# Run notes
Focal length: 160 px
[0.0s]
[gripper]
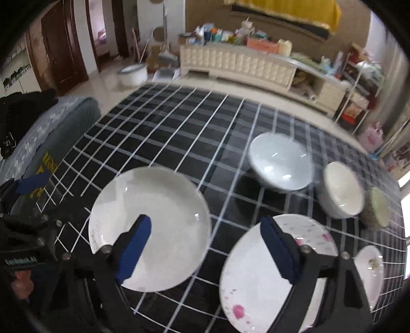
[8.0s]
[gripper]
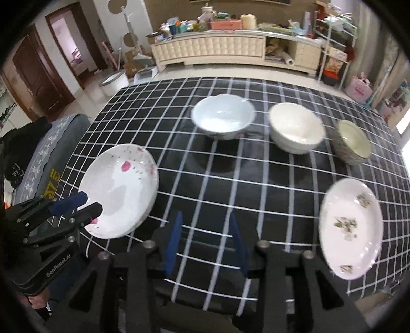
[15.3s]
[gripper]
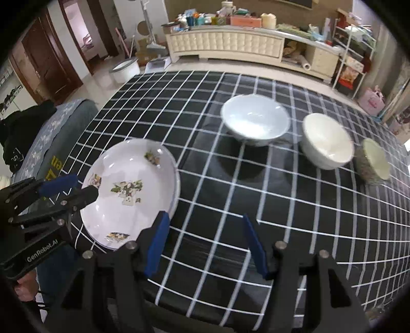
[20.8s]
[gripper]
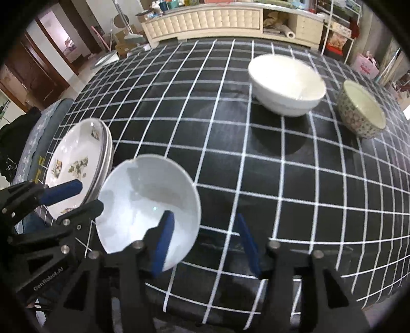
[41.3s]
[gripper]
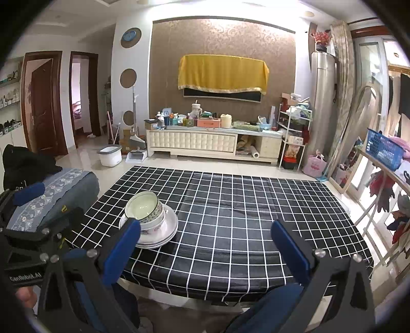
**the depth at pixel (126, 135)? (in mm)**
1929 mm.

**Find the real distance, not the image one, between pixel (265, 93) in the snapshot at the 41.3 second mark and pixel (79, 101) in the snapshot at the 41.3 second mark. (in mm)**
4364 mm.

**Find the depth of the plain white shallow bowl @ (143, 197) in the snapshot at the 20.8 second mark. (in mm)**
167 mm.

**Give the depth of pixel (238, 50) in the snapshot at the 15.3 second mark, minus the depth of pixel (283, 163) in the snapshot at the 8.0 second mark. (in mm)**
869 mm.

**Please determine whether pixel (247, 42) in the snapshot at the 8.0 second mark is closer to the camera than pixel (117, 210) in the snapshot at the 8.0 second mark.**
No.

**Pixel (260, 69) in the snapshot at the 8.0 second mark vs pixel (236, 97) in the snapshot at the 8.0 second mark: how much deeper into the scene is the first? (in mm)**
947 mm.

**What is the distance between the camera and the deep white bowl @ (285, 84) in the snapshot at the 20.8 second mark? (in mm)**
200 mm.

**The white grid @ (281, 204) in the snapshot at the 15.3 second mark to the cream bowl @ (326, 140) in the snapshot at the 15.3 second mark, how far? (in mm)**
174 mm.

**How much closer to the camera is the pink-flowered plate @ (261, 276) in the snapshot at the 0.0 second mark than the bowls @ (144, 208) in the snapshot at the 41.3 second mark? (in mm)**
235 mm.

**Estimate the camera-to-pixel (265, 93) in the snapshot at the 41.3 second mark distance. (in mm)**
1776 mm.

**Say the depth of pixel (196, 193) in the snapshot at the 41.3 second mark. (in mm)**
655 mm.

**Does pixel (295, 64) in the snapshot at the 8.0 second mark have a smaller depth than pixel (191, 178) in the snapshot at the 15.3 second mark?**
No.

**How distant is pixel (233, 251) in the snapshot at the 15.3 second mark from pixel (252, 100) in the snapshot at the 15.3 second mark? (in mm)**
260 mm.

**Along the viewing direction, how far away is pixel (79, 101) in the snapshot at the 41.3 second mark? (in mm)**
2841 mm.

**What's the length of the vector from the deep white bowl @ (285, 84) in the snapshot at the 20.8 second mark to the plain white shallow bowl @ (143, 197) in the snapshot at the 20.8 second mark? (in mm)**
266 mm.

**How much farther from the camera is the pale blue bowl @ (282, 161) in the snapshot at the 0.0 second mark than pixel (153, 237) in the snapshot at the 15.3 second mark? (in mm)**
176 mm.

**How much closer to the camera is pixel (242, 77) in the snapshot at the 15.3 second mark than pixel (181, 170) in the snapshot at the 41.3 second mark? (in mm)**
434 mm.

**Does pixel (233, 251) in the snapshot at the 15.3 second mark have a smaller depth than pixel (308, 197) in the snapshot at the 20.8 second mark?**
No.

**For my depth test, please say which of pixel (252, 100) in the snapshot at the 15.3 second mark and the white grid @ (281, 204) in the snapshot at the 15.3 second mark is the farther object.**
Pixel (252, 100) in the snapshot at the 15.3 second mark.

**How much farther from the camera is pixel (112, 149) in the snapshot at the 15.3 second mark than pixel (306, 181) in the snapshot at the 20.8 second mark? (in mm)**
79 mm.

